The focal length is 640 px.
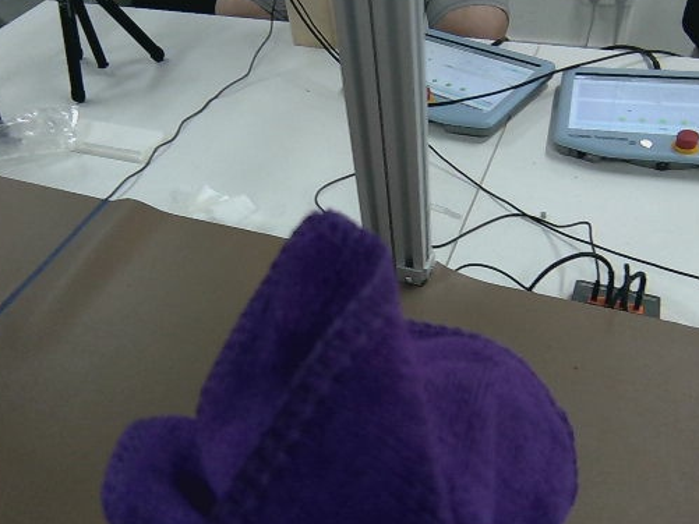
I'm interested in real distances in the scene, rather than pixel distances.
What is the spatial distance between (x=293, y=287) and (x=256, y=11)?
4.610ft

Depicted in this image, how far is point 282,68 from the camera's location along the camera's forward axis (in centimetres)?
121.2

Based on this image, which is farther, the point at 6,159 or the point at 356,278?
the point at 6,159

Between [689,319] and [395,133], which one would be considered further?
[689,319]

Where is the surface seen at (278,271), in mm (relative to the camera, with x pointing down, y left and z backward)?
(2, 15, -132)

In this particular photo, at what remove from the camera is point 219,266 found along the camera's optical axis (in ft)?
2.322

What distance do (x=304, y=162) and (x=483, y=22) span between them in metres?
0.497

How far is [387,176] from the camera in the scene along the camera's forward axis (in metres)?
0.566

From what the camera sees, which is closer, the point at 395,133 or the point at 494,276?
the point at 395,133

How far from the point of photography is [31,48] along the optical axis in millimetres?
1390

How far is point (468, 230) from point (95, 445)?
1.682 feet

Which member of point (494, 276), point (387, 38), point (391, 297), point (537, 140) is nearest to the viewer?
point (391, 297)

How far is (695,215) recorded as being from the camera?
0.816 metres

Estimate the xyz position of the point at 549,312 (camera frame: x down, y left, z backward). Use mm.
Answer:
(49, -190, -611)

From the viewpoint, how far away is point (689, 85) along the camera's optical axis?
0.976 metres

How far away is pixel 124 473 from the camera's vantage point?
0.139 metres

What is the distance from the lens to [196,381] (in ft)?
1.986

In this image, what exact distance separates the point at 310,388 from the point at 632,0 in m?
2.458

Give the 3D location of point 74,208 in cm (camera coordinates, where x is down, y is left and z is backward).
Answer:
(-6.7, 34.3, -81.2)

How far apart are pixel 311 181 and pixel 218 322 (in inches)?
14.62

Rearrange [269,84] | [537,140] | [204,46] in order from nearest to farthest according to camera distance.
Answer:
[537,140]
[269,84]
[204,46]

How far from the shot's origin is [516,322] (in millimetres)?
608

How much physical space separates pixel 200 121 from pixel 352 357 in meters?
1.058
